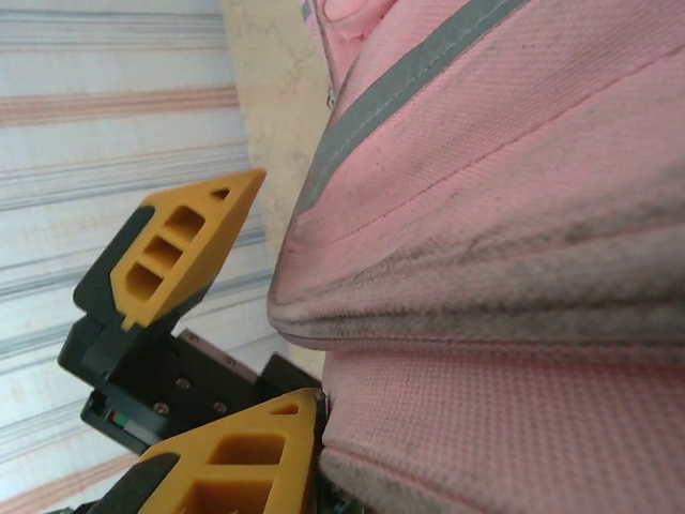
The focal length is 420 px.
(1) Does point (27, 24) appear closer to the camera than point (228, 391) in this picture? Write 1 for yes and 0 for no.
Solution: 0
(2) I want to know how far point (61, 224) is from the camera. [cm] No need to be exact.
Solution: Point (61, 224) sits about 55 centimeters away.
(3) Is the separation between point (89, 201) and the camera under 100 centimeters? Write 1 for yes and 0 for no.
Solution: 1
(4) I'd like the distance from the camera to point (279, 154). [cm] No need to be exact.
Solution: About 53 centimeters from the camera.
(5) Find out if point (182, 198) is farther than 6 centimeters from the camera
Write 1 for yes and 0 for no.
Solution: 1
